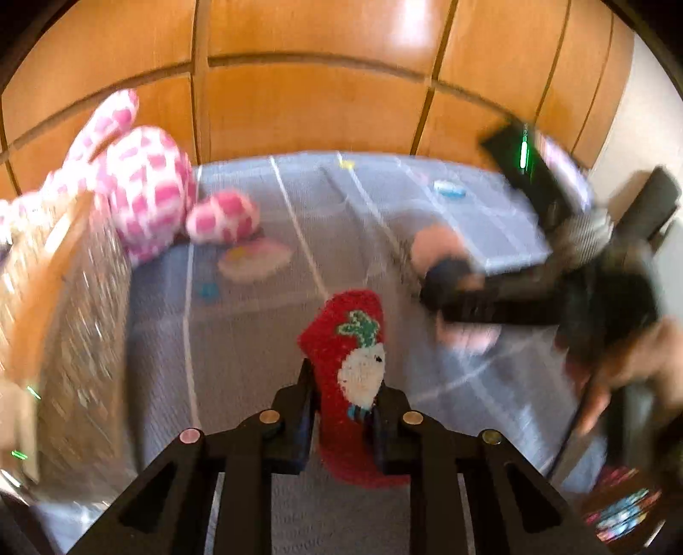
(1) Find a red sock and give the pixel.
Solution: x=342, y=325
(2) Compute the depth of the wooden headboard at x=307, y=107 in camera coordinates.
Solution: Around 319 mm
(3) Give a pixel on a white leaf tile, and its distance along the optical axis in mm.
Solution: White leaf tile not found
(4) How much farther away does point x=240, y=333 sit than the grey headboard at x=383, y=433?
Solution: No grey headboard visible
